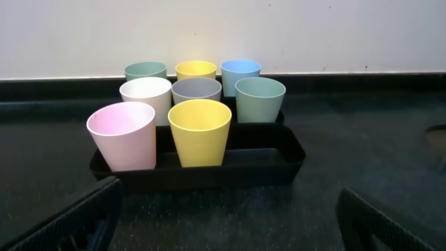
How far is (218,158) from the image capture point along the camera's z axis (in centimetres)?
27.8

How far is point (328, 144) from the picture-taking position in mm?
363

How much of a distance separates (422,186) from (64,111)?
607 millimetres

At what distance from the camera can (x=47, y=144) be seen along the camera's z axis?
14.30 inches

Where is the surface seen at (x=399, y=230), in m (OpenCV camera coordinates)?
(0.052, 0.030, 0.064)

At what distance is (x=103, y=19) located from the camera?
16.66 inches

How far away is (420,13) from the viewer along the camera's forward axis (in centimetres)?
44.9

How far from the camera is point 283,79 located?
1.586ft

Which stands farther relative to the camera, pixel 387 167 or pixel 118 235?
pixel 387 167

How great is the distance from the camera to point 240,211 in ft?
0.838

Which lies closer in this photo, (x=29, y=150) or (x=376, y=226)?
(x=376, y=226)

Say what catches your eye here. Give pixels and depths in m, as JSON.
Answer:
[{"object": "tray", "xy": [279, 151], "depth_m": 0.336}]

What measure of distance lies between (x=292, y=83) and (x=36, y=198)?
479 mm

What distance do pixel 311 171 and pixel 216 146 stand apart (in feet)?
0.474

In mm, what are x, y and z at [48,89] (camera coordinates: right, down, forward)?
(-364, -78, 480)

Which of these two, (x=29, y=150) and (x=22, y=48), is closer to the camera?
(x=29, y=150)

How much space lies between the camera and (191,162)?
0.898 ft

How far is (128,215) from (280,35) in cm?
40.4
